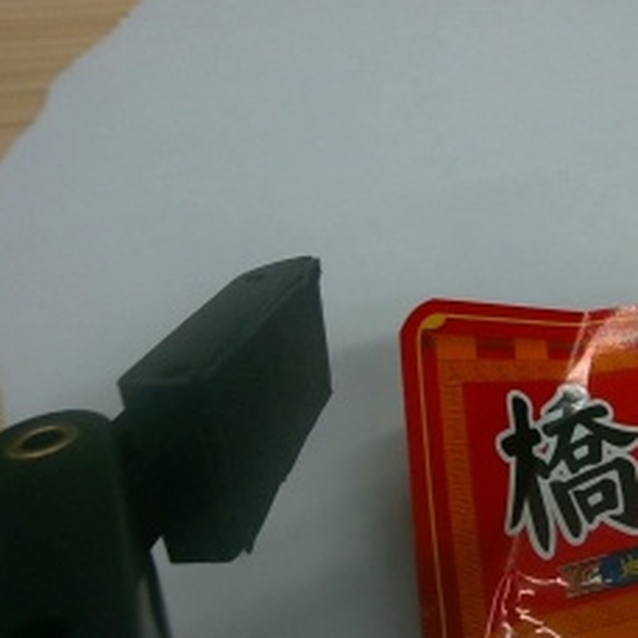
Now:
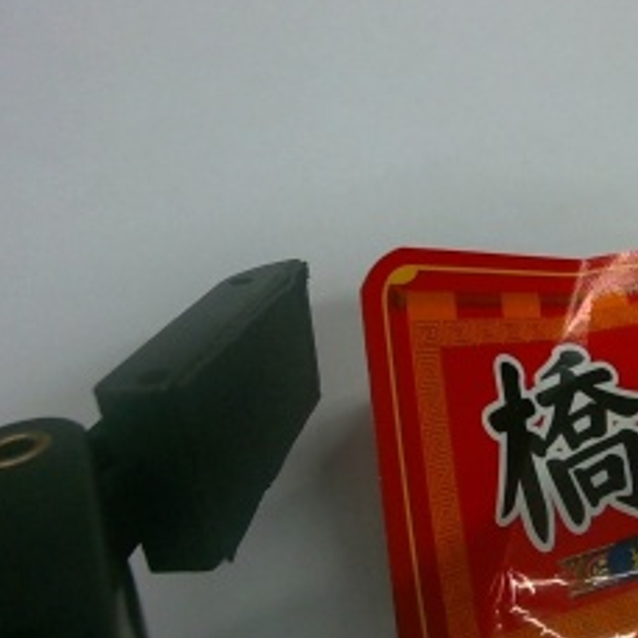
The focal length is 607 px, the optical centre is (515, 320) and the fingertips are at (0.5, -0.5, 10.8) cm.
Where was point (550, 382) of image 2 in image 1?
[554, 415]
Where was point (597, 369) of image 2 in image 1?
[595, 405]
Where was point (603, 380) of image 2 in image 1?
[600, 415]
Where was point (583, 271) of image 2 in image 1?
[586, 322]
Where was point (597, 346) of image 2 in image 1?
[596, 386]
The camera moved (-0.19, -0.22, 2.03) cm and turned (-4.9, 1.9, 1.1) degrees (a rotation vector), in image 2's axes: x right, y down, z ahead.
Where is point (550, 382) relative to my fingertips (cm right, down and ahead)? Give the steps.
Same point in image 1: (554, 415)
Lens distortion: small
With the camera's turn undone = (554, 415) rotated by (4.9, -1.9, -1.1) degrees = (535, 362)
Disparity in y = 362 - 382 = -20 px
Pixels from centre = 362 - 320 = 42 px
Depth = (focal length × move down - pixels from centre × move ahead) / disparity = (607 × (-0.22) - 42 × 2.03) / (-20) = (-133.54 - 85.26) / (-20) = -218.8 / (-20) = 10.9 cm
Right of the camera = (x - centre x) × depth / focal length = (550 - 515) × 10.9 / 607 = 0.6 cm
Down from the camera = (y - centre y) × depth / focal length = (382 - 320) × 10.9 / 607 = 1.1 cm
From the fingertips = (right, down, depth) - fingertips = (0.6, 1.1, 10.9) - (0.5, -0.5, 10.8) = (0.1, 1.6, 0.1) cm
If I closed now, would that point be between the fingertips? maybe
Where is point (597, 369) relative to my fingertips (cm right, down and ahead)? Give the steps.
Same point in image 1: (595, 405)
Lens distortion: small
With the camera's turn undone = (595, 405) rotated by (4.9, -1.9, -1.1) degrees = (575, 351)
Disparity in x = 575 - 597 = -22 px
Pixels from centre = 575 - 515 = 60 px
Depth = (focal length × move right - pixels from centre × move ahead) / disparity = (607 × (-0.19) - 60 × 2.03) / (-22) = (-115.33 - 121.8) / (-22) = -237.13 / (-22) = 10.8 cm
Right of the camera = (x - centre x) × depth / focal length = (597 - 515) × 10.8 / 607 = 1.5 cm
Down from the camera = (y - centre y) × depth / focal length = (369 - 320) × 10.8 / 607 = 0.9 cm
From the fingertips = (right, down, depth) - fingertips = (1.5, 0.9, 10.8) - (0.5, -0.5, 10.8) = (1.0, 1.4, 0.0) cm
If I closed now, would that point be between the fingertips? maybe
